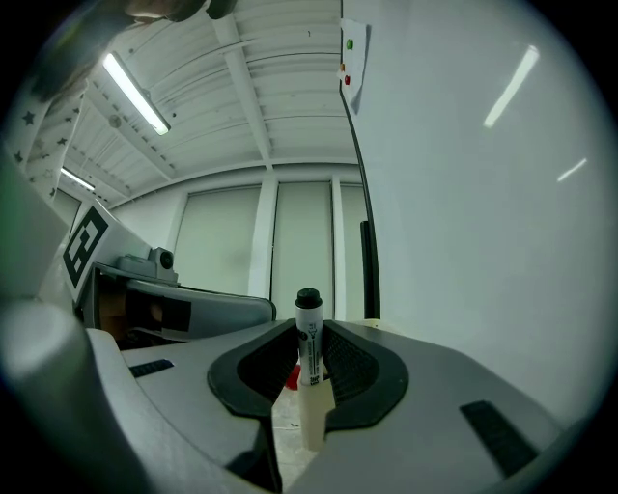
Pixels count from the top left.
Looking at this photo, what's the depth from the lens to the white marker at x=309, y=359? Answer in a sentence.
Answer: The depth at the white marker at x=309, y=359 is 9 cm.
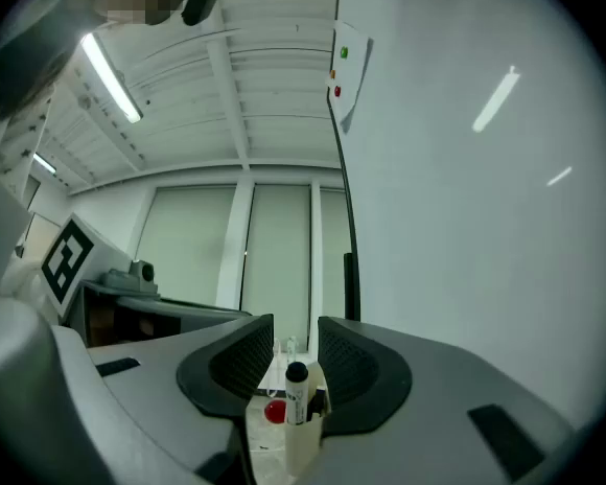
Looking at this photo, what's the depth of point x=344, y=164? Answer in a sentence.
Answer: The depth at point x=344, y=164 is 31 cm.
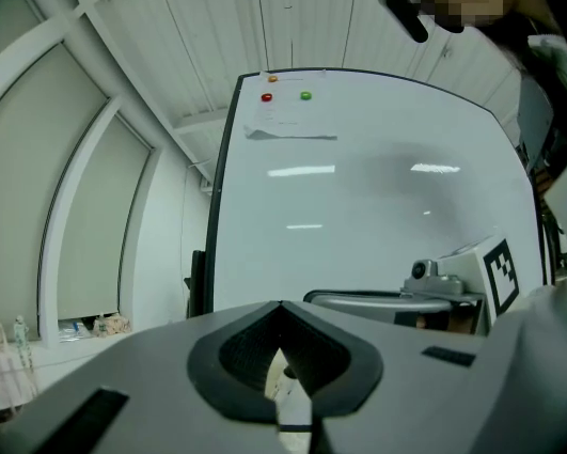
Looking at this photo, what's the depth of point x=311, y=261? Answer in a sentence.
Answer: The depth at point x=311, y=261 is 25 cm.
